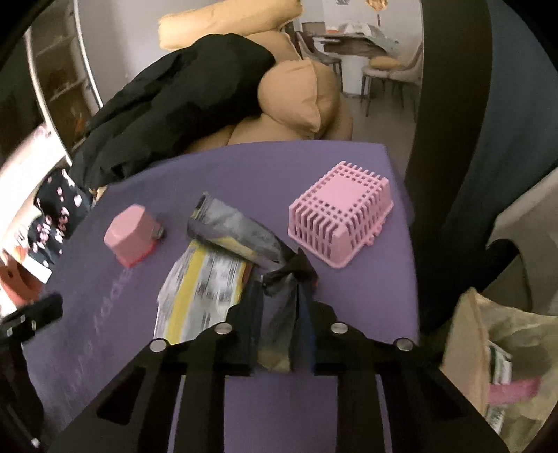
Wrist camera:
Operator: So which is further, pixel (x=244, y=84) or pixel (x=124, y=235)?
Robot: pixel (x=244, y=84)
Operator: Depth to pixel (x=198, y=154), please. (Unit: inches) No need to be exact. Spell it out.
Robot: thirteen inches
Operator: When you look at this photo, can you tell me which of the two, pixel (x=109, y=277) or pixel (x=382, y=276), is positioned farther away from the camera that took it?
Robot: pixel (x=109, y=277)
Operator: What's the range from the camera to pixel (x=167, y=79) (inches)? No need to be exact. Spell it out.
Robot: nineteen inches
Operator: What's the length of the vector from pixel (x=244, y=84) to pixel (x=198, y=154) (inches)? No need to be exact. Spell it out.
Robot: ten inches
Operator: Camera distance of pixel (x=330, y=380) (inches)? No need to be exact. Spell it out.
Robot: four inches
